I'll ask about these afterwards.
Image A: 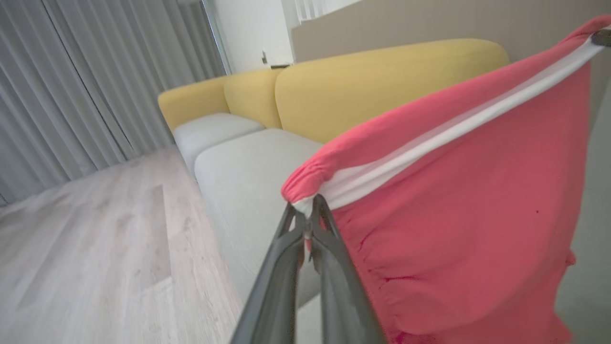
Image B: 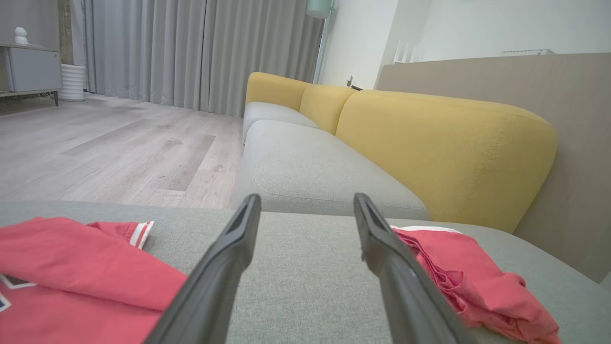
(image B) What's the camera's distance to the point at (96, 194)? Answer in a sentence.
It's about 0.96 m away.
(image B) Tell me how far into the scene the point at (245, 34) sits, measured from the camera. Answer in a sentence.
The depth is 3.04 m.
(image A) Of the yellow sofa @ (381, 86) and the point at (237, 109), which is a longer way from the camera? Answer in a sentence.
It's the point at (237, 109).
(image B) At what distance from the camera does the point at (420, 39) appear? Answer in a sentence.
That's 1.74 m.
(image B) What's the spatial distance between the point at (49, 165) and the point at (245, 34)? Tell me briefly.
Close to 2.75 m.
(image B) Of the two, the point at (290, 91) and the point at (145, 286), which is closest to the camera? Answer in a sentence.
It's the point at (145, 286).
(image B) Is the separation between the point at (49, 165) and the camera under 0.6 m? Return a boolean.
false
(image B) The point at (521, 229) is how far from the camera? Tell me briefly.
Maybe 0.79 m.
